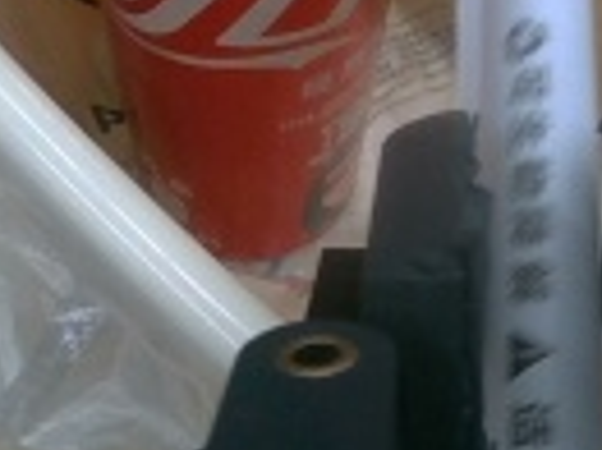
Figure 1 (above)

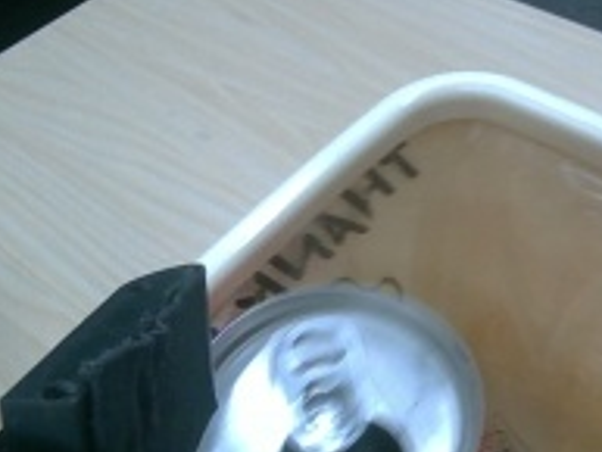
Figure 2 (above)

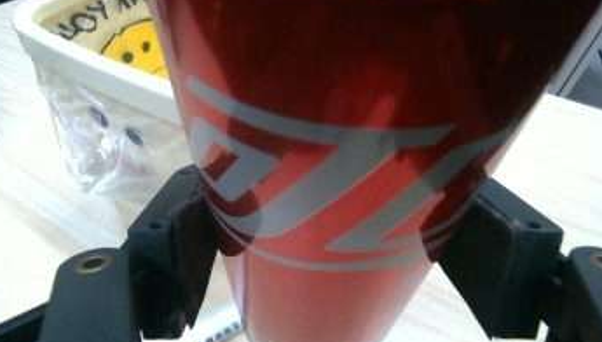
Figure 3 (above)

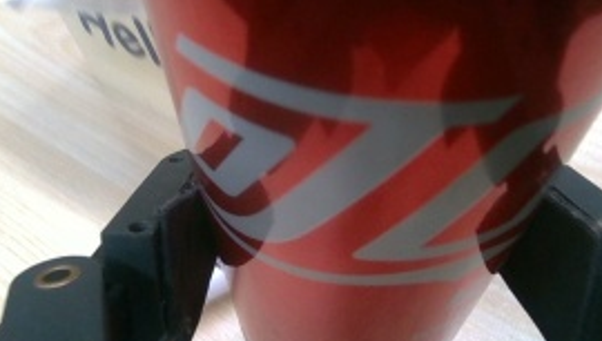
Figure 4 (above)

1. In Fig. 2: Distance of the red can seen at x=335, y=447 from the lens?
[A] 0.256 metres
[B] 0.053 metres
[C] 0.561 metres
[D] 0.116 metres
D
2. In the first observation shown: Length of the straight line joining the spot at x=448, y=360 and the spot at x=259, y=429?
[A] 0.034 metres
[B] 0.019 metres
B
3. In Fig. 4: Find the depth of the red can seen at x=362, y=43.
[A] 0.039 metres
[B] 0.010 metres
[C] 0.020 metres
A
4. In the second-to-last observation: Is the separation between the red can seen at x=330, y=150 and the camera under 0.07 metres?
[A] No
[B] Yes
B
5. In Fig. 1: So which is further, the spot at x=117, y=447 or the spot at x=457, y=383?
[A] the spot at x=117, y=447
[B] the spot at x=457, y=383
A
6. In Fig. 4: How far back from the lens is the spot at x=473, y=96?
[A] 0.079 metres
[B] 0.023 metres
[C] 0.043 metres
C
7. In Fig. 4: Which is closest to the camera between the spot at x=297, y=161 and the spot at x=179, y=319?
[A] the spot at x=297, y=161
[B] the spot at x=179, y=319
A
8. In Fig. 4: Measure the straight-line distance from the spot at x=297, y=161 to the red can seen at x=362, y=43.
0.016 metres
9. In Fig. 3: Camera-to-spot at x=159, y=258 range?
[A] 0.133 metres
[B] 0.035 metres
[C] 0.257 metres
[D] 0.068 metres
D
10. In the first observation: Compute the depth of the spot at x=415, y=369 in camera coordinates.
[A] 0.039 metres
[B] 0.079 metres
B
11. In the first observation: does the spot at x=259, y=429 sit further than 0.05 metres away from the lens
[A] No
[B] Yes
B
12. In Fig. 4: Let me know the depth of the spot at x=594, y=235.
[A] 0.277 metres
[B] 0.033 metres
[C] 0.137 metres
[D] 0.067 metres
D
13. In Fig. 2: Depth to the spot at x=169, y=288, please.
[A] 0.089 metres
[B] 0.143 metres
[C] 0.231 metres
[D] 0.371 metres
A
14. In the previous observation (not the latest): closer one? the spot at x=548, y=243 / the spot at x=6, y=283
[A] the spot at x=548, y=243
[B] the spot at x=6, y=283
A
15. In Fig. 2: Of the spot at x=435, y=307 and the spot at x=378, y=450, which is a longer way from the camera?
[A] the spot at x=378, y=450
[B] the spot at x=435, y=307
B
